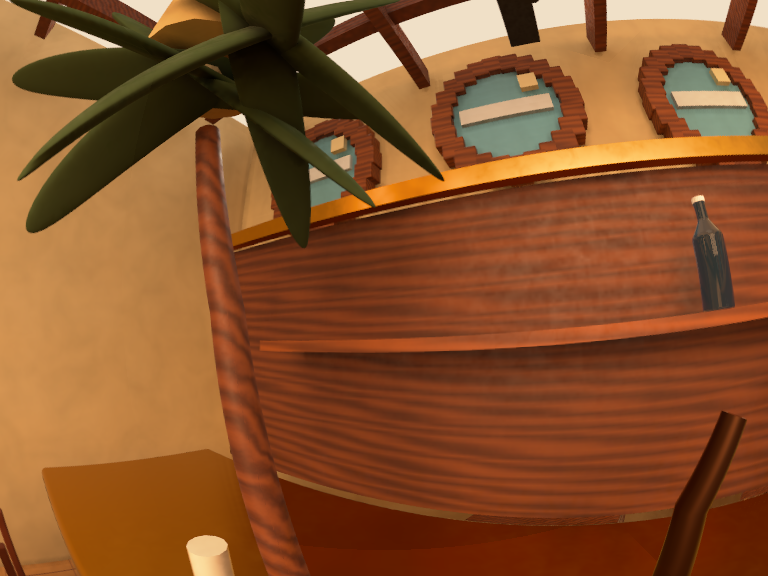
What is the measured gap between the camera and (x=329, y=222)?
1.468m

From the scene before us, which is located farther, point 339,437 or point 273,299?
point 273,299

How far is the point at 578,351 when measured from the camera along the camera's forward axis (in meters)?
0.943

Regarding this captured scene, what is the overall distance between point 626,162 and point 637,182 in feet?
0.327

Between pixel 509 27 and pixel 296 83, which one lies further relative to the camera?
pixel 509 27

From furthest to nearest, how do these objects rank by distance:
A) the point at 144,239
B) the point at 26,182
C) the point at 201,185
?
the point at 144,239 > the point at 26,182 > the point at 201,185

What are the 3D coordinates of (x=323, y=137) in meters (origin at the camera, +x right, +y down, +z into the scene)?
(-0.550, -1.368, 2.790)

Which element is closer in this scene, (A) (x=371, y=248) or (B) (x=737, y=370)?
(B) (x=737, y=370)

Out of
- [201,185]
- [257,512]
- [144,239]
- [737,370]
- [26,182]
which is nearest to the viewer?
[257,512]

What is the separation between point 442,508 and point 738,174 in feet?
5.613

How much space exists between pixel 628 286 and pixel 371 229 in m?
1.021

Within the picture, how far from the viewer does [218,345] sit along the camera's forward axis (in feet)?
1.650

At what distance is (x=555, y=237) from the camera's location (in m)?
1.033

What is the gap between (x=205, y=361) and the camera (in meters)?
2.746

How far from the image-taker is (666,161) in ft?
2.632

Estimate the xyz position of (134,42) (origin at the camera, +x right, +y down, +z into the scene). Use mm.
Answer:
(-499, -491, 402)

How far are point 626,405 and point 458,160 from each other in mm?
1773

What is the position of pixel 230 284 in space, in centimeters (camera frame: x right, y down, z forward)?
(-26.5, -0.6, 53.4)

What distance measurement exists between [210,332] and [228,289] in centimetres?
272.1

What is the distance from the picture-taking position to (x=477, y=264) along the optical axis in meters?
1.156

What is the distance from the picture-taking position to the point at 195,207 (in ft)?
9.126

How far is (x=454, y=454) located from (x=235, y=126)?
3787mm

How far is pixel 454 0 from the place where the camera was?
160.1 centimetres
